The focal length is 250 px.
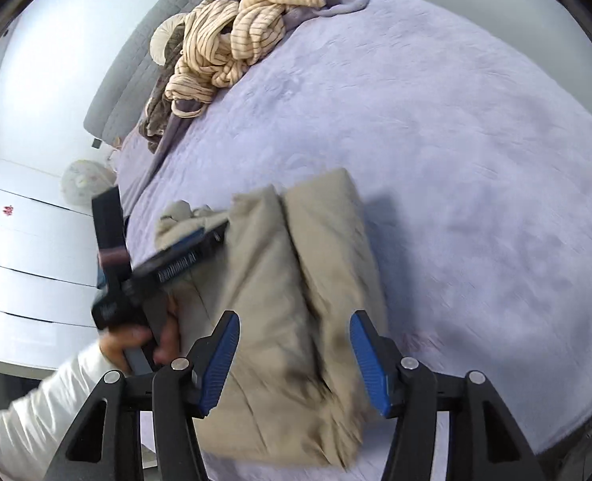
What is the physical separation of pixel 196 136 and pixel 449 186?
0.634 m

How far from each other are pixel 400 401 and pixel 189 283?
219 mm

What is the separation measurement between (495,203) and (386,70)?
0.248 m

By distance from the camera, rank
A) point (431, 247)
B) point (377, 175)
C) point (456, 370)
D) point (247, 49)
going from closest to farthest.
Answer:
1. point (456, 370)
2. point (431, 247)
3. point (377, 175)
4. point (247, 49)

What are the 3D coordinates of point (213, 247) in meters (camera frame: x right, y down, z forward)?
(-0.076, 0.006, 0.220)

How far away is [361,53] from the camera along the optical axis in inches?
12.65

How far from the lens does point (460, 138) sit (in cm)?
20.6

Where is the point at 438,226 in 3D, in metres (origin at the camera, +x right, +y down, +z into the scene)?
(0.138, -0.015, 0.209)

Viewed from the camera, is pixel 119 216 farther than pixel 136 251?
No

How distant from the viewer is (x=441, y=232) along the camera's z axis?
0.675 feet

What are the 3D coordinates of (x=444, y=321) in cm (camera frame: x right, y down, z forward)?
(13.0, 6.9, 17.8)

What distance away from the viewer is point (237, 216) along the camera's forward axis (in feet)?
0.743

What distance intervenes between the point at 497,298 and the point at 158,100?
879 millimetres

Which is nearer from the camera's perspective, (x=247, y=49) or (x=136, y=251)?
(x=247, y=49)

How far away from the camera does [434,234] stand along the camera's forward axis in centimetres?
21.0

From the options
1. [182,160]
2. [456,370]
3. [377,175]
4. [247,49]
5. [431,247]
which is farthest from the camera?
[182,160]

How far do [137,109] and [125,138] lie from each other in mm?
264

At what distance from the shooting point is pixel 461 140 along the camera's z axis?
0.674ft

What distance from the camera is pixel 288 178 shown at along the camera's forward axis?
34.9 cm

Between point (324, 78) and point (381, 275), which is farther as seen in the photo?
point (324, 78)

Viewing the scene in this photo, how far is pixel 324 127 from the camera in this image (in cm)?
33.2

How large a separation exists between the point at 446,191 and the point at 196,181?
50.2 centimetres

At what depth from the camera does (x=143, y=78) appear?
1.142 m
